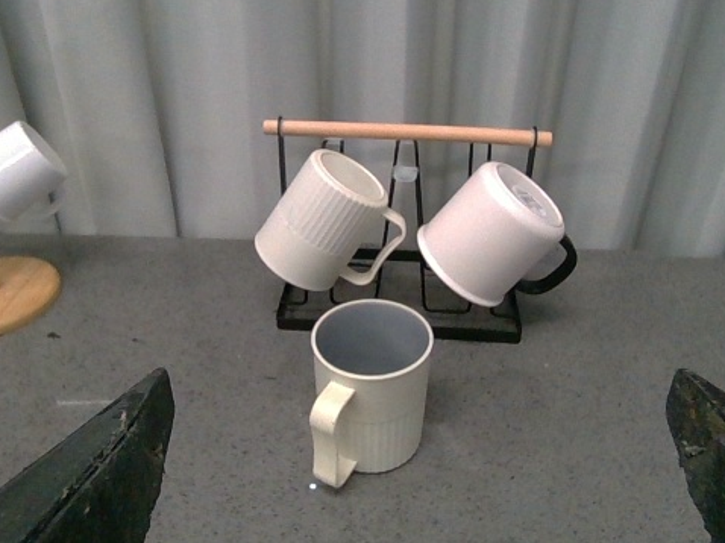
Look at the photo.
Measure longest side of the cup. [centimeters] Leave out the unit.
12.1
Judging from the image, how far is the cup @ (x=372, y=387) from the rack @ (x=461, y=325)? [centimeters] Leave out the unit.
20.9
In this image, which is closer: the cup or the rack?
cup
